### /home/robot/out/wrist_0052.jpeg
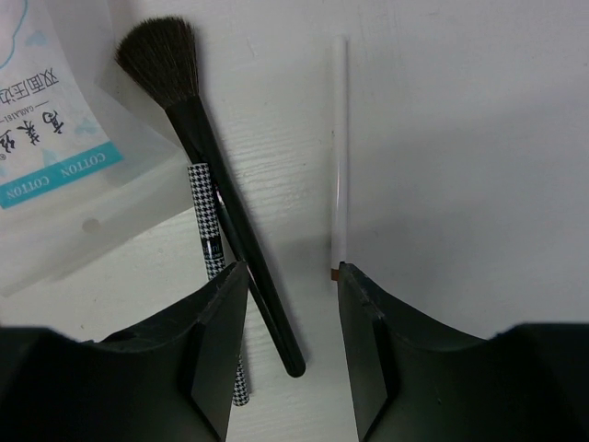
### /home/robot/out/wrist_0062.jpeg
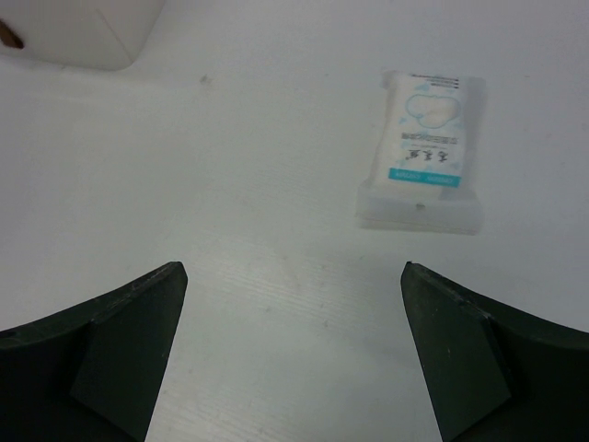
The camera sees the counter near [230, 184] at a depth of 14.6 inches.
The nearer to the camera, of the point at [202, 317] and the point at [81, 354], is the point at [81, 354].
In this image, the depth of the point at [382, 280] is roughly 12.8 inches.
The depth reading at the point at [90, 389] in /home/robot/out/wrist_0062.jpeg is 3.2 inches.
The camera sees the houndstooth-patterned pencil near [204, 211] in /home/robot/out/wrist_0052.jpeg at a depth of 6.8 inches.
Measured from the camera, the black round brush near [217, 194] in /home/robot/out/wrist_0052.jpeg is 7.0 inches away.
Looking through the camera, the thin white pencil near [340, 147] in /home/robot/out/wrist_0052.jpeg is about 7.1 inches away.
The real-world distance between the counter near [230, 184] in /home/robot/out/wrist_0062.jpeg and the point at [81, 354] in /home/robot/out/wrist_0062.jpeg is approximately 11.9 inches.
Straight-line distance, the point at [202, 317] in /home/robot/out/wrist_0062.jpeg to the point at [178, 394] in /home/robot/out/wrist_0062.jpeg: 2.6 inches.
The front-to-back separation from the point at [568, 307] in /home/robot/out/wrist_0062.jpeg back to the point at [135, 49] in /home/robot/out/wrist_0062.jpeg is 5.4 inches.
